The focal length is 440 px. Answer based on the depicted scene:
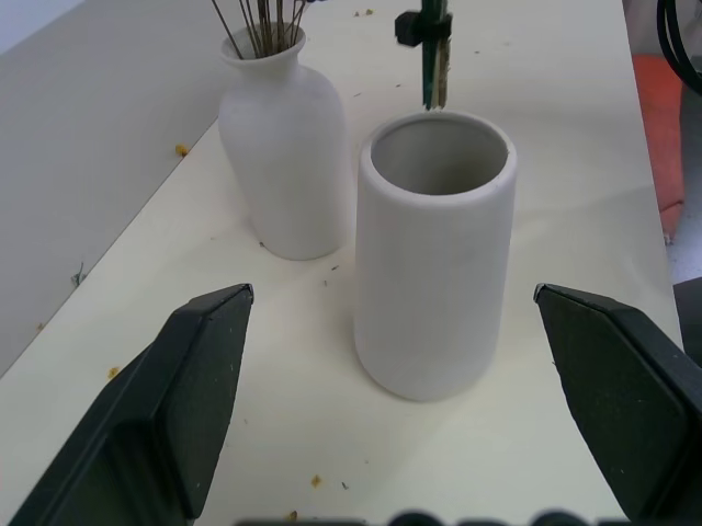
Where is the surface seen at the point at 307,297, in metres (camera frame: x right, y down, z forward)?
(-0.028, 0.020, 0.281)

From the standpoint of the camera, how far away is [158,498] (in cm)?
6.4

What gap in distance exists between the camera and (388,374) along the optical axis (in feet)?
0.711

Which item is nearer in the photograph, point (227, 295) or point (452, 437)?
point (227, 295)

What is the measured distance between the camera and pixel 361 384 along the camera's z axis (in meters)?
0.241

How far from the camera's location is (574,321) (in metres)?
0.086

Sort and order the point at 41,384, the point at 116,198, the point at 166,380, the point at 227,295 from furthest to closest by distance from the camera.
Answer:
the point at 116,198, the point at 41,384, the point at 227,295, the point at 166,380

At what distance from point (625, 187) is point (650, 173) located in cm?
2.7

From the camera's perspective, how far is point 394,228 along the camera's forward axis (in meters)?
0.151

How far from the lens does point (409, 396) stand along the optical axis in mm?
224

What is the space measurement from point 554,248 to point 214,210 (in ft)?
0.826

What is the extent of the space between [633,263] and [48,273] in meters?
0.408

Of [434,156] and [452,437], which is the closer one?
[434,156]

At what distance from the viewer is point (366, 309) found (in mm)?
197

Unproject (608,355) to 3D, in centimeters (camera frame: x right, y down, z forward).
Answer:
(4.4, 1.5, 7.4)

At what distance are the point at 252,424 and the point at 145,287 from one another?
135mm

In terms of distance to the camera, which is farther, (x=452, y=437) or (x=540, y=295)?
(x=452, y=437)

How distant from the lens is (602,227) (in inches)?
11.54

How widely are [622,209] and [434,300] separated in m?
0.213

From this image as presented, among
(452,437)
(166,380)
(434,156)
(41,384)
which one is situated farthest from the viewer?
(41,384)

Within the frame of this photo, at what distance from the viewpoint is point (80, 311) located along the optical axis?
297 mm

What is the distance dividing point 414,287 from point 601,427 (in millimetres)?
95

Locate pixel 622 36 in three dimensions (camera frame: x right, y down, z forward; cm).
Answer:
(28.8, -24.6, 45.5)
